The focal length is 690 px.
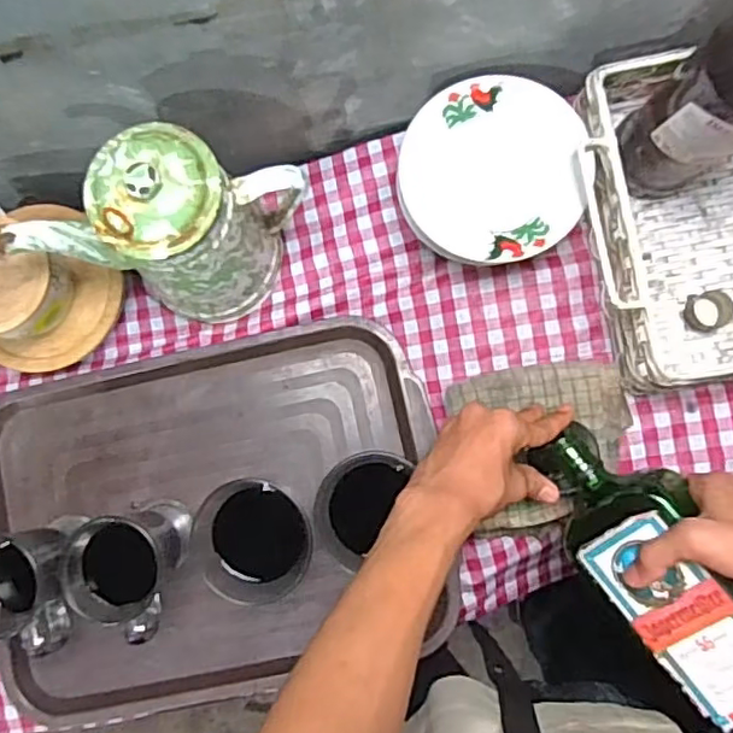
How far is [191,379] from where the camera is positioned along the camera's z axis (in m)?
0.646

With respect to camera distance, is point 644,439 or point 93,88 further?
point 644,439

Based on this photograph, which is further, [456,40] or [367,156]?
[367,156]

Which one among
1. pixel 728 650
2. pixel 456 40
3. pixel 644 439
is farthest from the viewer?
pixel 644 439

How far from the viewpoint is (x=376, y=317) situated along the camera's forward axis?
0.639m

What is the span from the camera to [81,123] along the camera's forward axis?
540 millimetres

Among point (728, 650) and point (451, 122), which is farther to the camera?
point (451, 122)

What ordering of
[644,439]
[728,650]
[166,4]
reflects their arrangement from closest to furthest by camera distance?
[166,4] → [728,650] → [644,439]

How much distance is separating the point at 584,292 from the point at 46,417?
1.650 feet

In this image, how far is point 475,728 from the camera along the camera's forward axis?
0.445 metres

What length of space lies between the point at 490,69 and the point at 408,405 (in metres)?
0.292

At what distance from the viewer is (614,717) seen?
473 millimetres

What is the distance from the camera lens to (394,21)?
485mm

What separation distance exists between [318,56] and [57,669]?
0.571m

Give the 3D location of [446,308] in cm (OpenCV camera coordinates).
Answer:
(7.0, -5.3, 62.5)

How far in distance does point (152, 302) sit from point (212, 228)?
0.670 ft

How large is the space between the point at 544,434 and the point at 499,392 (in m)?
0.074

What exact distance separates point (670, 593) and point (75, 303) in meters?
0.534

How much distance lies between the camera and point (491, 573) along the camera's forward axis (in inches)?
24.78

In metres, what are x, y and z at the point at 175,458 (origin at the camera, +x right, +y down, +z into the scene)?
(-0.181, 0.087, 0.641)

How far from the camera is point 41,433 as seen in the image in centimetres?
63.4

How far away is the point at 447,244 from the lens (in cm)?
55.2

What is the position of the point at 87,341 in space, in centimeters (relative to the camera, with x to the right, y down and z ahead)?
(-25.8, -2.3, 61.7)
